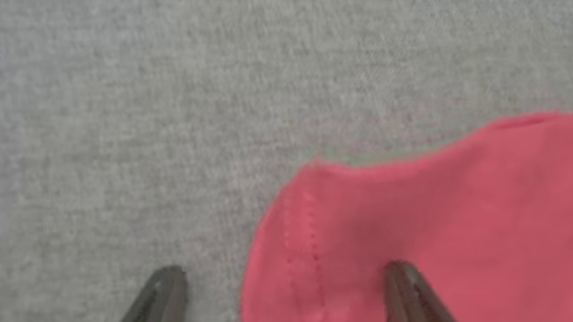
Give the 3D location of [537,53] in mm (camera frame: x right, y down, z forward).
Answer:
(68, -29, 145)

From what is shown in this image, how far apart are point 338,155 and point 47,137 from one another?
59 millimetres

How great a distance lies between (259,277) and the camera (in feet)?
0.32

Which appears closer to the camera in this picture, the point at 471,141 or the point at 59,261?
the point at 59,261

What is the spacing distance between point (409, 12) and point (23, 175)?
3.88 inches

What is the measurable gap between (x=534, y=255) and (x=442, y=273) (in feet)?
0.08

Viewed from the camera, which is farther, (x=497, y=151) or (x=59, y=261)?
(x=497, y=151)

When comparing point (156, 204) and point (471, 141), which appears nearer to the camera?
point (156, 204)

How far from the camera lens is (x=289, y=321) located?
97 millimetres

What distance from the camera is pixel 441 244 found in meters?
0.11

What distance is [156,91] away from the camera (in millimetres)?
109

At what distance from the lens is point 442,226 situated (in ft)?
0.37

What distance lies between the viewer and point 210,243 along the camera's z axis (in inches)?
3.92

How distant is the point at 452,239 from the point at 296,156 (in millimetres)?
39

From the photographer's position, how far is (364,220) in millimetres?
106

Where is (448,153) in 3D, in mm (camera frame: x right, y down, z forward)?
(36, -2, 116)

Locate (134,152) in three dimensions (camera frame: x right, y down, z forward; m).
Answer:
(-0.030, -0.002, 0.102)

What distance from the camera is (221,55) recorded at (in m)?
0.12

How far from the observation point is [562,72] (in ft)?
0.47
